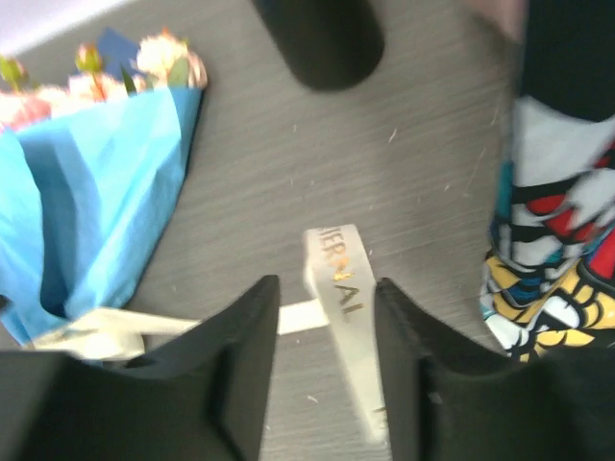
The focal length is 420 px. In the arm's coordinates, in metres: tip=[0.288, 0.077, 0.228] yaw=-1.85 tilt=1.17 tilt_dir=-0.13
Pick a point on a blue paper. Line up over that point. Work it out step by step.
Blue paper: pixel (69, 186)
Spot straight below the gripper: (411, 322)
Offset right in the image ≈ -0.319 m
Offset up in the image ≈ 0.133 m
Image right, in the arm's axes = (cos(yaw), sin(yaw)) = (cos(-1.85), sin(-1.85)) = (-0.276, -0.961)
Image up, in the arm's axes = (-sin(yaw), cos(yaw)) = (0.961, -0.276)
Move = offset right × image right + offset up × image up = -0.319 × (-0.276, -0.961) + 0.133 × (0.961, -0.276) = (0.216, 0.270) m
Target = tip + move = (0.288, 0.077) + (0.216, 0.270) = (0.504, 0.347) m
Length of the move = √(0.216² + 0.270²) = 0.346 m
Lined up already (within 0.02 m)? 0.346 ≥ 0.02, so no
